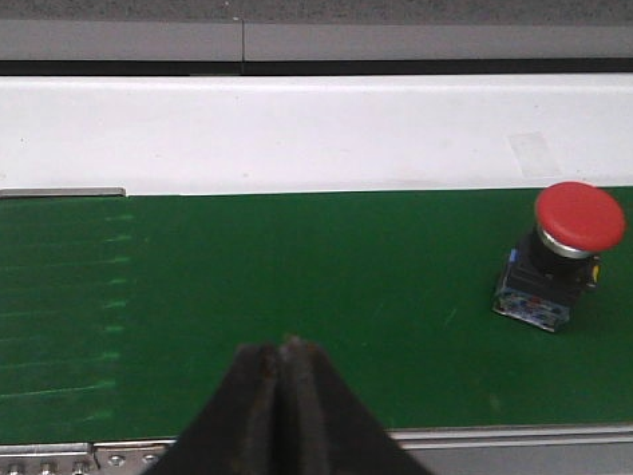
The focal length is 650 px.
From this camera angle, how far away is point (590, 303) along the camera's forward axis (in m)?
0.356

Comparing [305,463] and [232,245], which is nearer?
[305,463]

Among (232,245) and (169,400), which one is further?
(232,245)

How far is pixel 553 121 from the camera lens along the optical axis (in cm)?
55.3

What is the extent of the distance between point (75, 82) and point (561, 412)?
1.439 feet

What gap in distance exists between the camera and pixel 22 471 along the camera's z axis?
290 millimetres

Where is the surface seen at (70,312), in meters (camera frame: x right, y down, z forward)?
(-0.125, 0.038, 0.329)

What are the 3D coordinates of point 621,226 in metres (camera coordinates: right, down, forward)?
(0.138, -0.005, 0.309)

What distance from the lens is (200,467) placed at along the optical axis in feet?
0.229

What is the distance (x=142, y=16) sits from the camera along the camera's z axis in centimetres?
50.4

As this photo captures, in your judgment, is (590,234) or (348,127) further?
(348,127)

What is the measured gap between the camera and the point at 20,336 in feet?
1.043

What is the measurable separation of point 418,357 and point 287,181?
7.97 inches

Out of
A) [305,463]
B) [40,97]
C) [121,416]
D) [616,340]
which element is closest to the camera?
[305,463]

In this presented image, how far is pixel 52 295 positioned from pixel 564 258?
9.97 inches

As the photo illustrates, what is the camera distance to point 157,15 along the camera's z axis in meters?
0.503

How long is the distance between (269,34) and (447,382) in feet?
1.101

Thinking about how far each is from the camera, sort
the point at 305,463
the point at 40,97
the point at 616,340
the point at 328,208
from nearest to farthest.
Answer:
the point at 305,463, the point at 616,340, the point at 328,208, the point at 40,97

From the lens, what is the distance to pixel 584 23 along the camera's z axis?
54.8 cm

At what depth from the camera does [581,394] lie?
0.323 m

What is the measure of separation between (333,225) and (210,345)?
10.2 cm

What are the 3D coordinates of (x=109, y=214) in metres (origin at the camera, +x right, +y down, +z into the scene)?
(-0.118, -0.013, 0.369)

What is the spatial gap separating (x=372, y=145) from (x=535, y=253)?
219 mm
